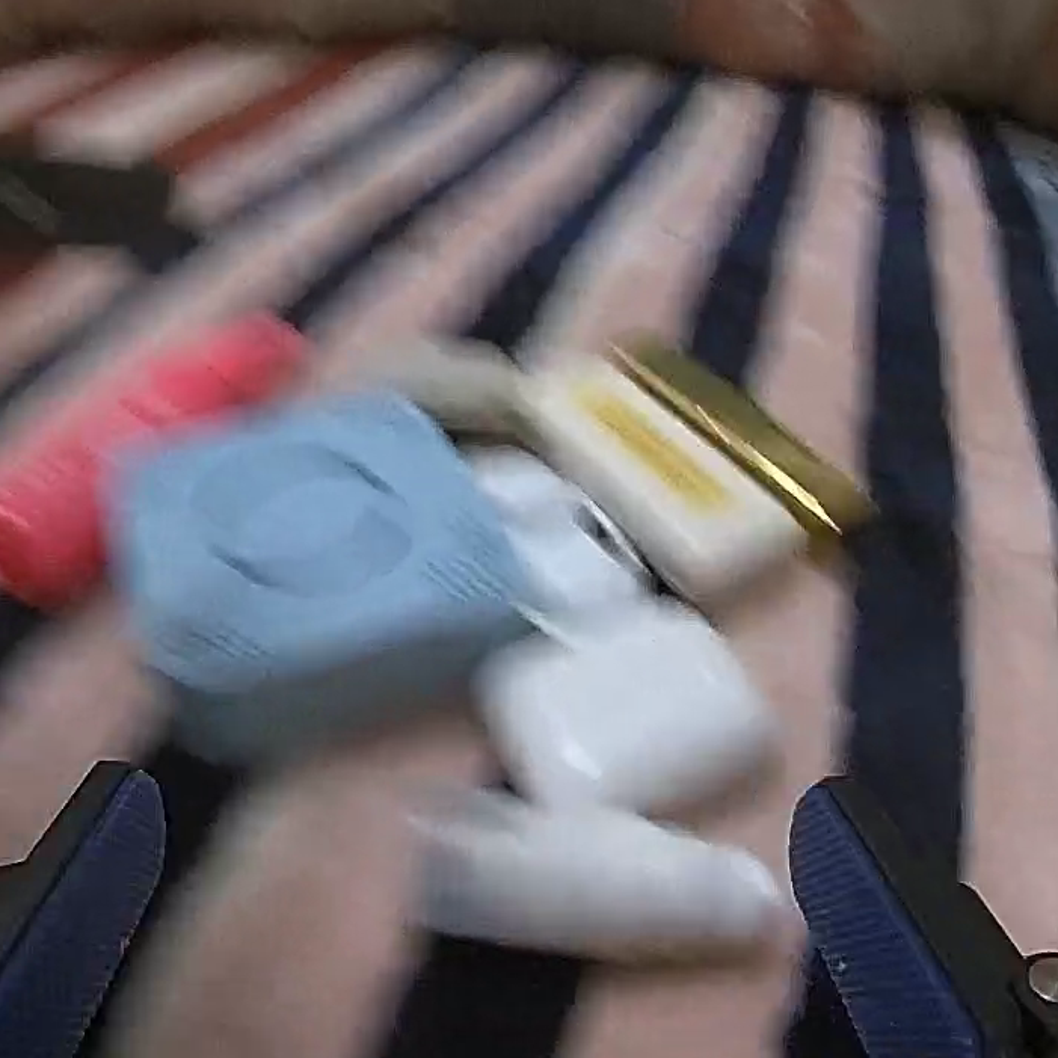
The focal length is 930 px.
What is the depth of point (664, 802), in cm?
16.9
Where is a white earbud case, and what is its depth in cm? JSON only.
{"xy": [628, 722], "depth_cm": 17.1}
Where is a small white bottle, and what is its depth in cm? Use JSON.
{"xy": [605, 888], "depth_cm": 14.2}
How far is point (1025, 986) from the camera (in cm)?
6.6
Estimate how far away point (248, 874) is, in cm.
16.4
